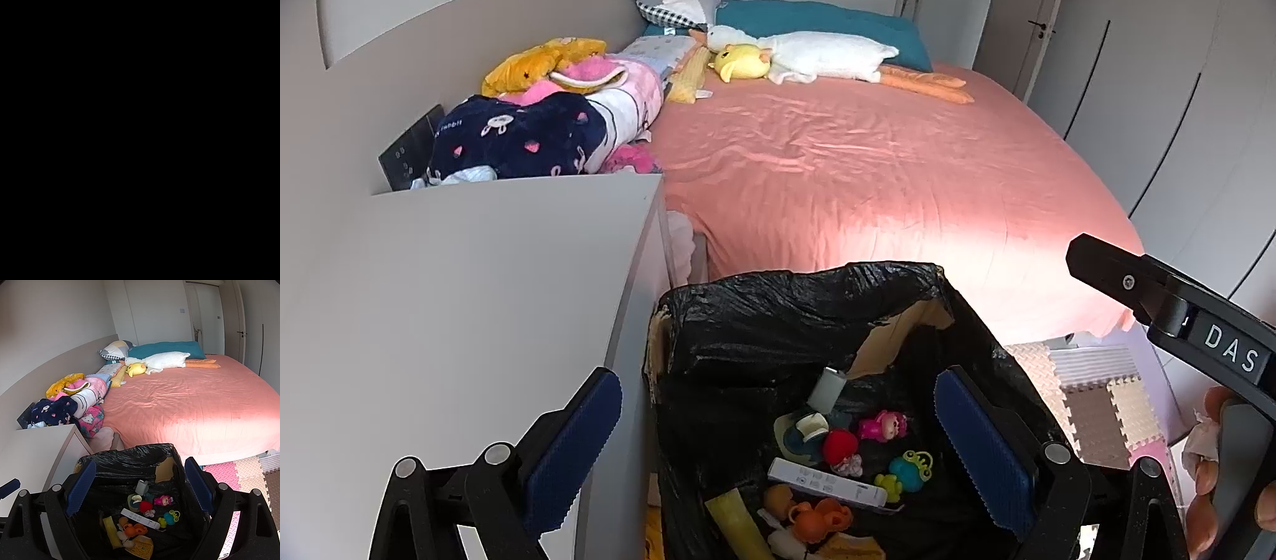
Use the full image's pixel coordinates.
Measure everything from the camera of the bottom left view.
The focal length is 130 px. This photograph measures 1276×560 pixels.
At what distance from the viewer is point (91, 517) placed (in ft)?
1.102

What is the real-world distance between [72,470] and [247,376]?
1.578 meters

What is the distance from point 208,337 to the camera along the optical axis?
295.4 centimetres

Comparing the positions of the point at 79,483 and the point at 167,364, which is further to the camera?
the point at 167,364

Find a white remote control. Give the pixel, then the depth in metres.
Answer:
(140, 517), 0.364 metres

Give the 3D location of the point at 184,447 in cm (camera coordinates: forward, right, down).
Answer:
(78.0, 27.9, 16.7)

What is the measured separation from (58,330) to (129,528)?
4.651 ft

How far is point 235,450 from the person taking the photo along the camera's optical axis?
29.61 inches

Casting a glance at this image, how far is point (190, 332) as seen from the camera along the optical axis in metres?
2.202

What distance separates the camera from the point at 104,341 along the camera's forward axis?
5.632ft

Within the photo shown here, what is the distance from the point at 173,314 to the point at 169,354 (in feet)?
5.260

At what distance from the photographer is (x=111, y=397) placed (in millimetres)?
1054

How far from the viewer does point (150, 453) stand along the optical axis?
384mm

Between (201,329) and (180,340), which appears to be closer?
(180,340)

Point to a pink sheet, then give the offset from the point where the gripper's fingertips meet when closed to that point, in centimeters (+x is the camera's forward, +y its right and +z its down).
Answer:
(193, 401), offset (72.0, 36.4, -17.5)

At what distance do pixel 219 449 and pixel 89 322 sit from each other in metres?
1.963

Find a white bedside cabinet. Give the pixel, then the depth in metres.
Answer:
[38, 448], 0.337 metres

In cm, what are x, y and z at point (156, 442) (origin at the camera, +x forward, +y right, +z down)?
(78.6, 10.1, 13.3)

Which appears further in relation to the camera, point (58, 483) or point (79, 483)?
point (58, 483)

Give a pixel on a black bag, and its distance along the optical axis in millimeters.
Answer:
(126, 452), 385 millimeters

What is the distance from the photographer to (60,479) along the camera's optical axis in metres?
0.291
